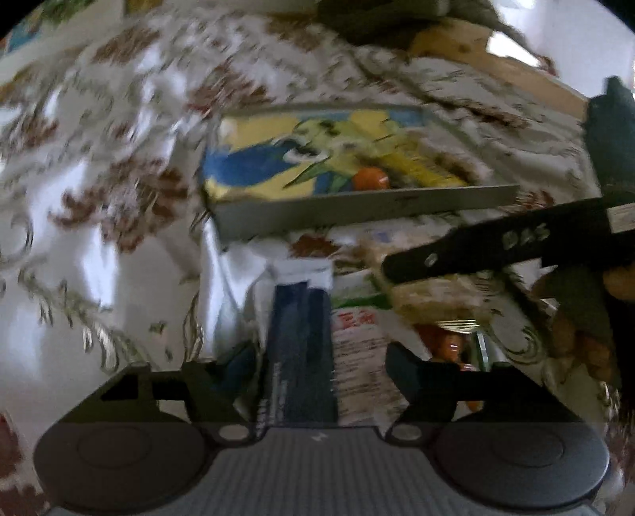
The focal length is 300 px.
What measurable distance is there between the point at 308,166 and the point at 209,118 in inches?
8.95

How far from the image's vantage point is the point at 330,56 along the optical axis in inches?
21.72

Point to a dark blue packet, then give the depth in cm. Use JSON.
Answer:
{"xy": [302, 357], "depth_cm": 15.4}

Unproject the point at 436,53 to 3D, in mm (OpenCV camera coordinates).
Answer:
(299, -575, 556)

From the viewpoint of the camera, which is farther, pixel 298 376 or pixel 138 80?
pixel 138 80

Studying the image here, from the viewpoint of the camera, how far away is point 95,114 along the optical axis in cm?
31.2

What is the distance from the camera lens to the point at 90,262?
0.165 m

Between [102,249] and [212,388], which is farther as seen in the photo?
[102,249]

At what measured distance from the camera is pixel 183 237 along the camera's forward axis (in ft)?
0.713

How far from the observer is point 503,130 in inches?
15.66

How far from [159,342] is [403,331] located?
15.3cm

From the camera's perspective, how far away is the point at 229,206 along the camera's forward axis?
0.212 meters

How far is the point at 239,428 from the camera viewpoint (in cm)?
6.0

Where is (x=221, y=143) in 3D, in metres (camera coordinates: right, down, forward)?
(-0.128, -0.170, 0.336)

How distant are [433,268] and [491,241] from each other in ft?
0.111

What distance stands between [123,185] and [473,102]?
0.572 meters

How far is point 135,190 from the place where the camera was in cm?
24.0

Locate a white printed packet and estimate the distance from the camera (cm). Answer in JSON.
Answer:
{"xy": [361, 357], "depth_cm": 16.6}

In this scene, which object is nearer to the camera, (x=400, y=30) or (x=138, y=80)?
(x=138, y=80)
